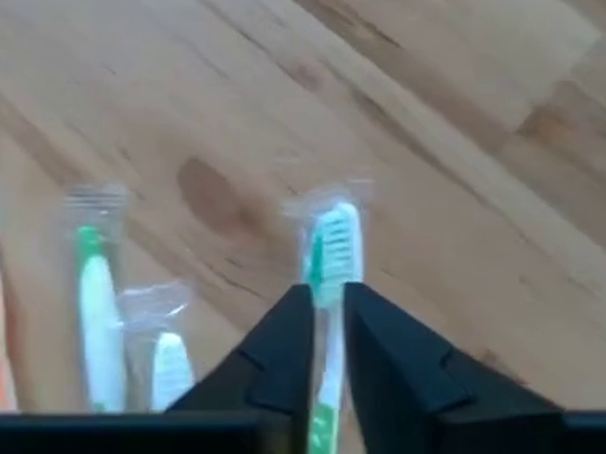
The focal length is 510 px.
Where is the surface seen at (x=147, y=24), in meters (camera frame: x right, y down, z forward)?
(-0.051, -0.066, 0.163)

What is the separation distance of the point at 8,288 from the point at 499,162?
0.178 m

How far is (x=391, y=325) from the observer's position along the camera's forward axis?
8.4 centimetres

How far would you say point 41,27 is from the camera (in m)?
0.171

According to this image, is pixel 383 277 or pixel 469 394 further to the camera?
pixel 383 277

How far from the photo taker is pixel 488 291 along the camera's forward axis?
0.155 metres

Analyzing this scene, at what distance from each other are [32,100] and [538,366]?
0.188 metres

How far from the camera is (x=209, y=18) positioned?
159mm

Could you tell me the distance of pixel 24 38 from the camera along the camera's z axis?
0.173 metres

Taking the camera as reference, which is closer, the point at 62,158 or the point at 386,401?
the point at 386,401

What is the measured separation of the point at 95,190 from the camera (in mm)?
176

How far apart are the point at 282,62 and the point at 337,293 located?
0.242 ft

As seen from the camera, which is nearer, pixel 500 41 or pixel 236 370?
pixel 236 370

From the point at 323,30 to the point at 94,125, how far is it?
0.084 meters

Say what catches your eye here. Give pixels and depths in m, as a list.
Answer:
- green-handled toothbrush [326, 285]: 0.162 m

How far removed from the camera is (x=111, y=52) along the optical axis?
0.167 metres

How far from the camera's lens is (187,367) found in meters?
0.176

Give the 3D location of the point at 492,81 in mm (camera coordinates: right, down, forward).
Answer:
(54, -41, 146)
